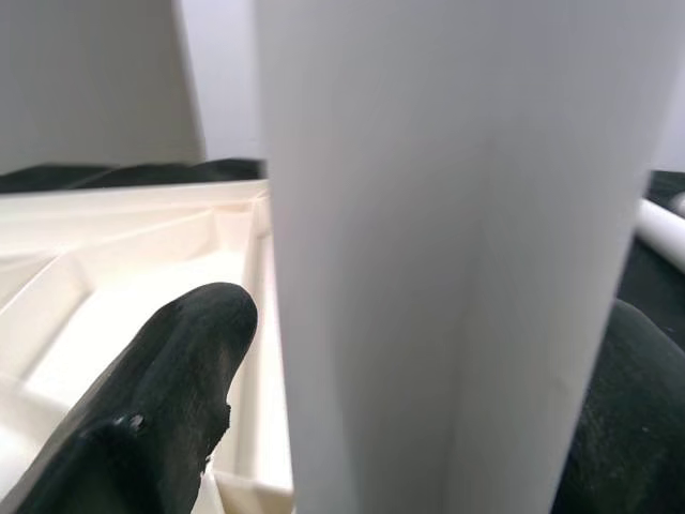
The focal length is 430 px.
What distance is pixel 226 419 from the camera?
0.238ft

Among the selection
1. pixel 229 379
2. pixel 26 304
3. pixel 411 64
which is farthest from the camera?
pixel 26 304

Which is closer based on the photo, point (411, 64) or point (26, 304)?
point (411, 64)

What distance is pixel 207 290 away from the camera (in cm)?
8.4

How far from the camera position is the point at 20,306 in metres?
0.247

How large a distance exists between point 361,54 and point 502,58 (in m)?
0.017

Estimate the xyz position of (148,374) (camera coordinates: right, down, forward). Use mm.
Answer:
(-27, 17, 60)

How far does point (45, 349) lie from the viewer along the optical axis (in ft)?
0.723

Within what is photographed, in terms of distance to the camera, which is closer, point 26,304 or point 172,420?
point 172,420

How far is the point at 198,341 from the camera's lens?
0.069m

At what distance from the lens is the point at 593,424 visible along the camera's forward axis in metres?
0.060

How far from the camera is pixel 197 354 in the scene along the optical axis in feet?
0.222

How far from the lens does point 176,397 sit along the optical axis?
0.061 m

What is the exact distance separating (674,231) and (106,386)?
1.122 ft

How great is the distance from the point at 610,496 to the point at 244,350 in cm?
6.2

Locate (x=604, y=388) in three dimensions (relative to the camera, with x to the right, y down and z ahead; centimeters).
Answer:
(3.7, 2.0, 6.1)

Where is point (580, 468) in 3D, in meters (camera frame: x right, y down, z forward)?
(0.034, 0.031, 0.060)

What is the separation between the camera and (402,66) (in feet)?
0.167

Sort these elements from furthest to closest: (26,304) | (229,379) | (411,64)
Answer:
(26,304) → (229,379) → (411,64)

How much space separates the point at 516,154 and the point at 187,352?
0.179 ft

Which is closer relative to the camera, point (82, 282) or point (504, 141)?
point (504, 141)
